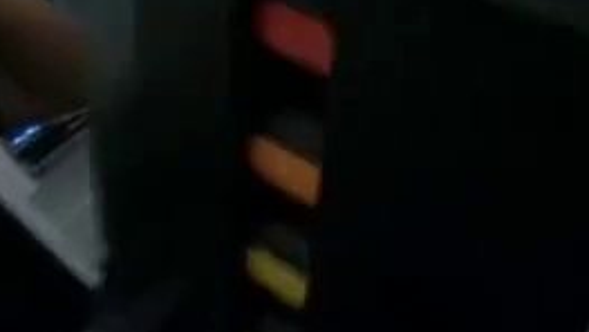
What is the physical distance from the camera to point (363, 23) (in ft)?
0.276

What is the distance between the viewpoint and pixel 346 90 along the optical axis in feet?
0.290

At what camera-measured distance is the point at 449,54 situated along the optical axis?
0.263 feet

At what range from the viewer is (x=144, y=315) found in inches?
3.50

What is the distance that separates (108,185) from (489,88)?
0.066m

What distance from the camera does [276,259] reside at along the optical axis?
106mm

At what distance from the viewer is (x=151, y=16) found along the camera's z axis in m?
0.102

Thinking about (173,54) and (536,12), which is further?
(173,54)

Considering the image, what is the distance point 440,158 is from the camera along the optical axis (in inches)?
3.37

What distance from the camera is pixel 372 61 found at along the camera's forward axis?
85 mm

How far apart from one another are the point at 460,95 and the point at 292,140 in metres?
0.025

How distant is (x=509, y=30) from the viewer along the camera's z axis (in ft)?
0.248

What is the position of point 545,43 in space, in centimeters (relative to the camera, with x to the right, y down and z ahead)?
(2.6, -1.3, 7.4)

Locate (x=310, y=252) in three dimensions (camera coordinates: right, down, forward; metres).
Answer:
(0.002, 0.012, 0.101)

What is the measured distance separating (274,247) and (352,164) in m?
0.021

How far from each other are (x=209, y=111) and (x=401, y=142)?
2.9 centimetres

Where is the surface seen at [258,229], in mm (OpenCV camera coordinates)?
(-5, 9, 106)
